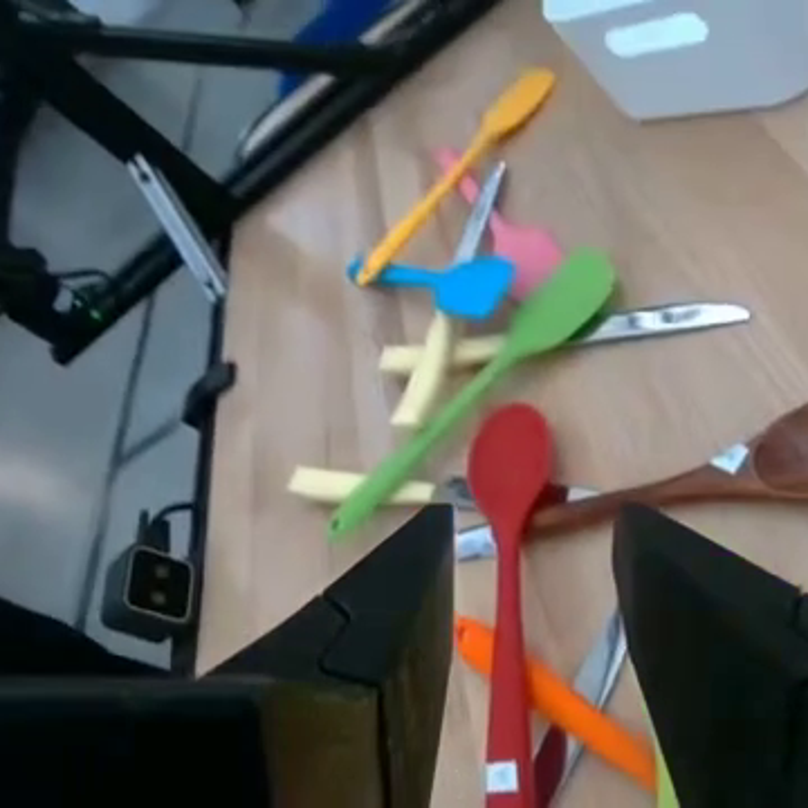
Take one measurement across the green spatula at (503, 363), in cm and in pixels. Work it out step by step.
True size ≈ 20.6 cm
Opposite edges: (330, 536), (608, 259)
Apparent size = sqrt((608 - 330)^2 + (536 - 259)^2) = 392 px
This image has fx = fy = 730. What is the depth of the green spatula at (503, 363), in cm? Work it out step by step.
Depth = focal length * true size / apparent size = 730 * 20.6 / 392 = 38.4 cm
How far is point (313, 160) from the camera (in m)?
0.701
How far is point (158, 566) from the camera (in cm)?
44.5
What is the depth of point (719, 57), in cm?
35.7
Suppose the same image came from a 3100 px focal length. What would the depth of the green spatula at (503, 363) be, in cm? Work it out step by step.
Depth = focal length * true size / apparent size = 3100 * 20.6 / 392 = 162.9 cm
